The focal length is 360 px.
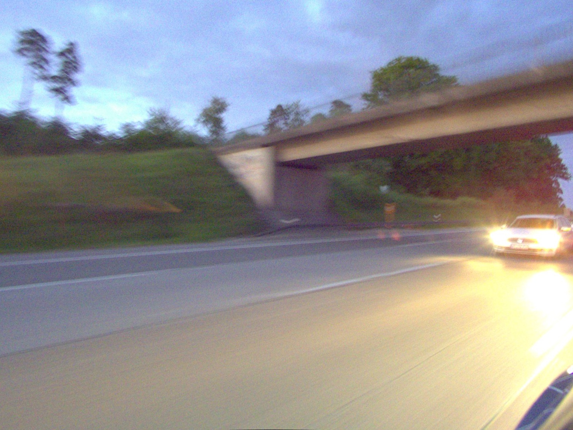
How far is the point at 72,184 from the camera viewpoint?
1874 cm

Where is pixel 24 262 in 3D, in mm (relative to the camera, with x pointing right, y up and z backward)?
(-7490, -1316, -9888)

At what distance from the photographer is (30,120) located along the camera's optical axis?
45.0m

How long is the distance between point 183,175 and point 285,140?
7.10m

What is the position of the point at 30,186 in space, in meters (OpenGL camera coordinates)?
(-12.36, 1.30, -16.69)

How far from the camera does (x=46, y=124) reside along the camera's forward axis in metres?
46.0

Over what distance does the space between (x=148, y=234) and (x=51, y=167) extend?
27.0 ft

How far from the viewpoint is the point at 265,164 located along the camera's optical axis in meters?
23.6

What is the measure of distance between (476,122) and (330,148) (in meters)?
7.90

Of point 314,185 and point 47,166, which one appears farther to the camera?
point 314,185

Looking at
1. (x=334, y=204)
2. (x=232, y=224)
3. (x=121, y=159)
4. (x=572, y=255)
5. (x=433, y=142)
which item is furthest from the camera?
(x=334, y=204)

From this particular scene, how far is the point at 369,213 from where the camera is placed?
34.7 metres

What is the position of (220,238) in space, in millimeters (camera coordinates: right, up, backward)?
(-3392, -1154, -18151)

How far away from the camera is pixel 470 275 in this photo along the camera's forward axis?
28.1 feet

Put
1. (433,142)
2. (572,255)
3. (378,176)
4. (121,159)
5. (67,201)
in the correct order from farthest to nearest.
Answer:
(378,176)
(121,159)
(433,142)
(67,201)
(572,255)

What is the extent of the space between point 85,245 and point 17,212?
377 cm

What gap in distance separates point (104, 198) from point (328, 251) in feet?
40.7

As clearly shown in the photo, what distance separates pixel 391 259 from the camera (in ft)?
37.4

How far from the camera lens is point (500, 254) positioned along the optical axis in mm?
12937

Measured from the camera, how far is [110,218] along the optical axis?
17.9 m

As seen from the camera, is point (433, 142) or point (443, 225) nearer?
point (433, 142)

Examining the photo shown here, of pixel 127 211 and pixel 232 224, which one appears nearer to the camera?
pixel 127 211

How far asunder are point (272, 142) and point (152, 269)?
15813 millimetres
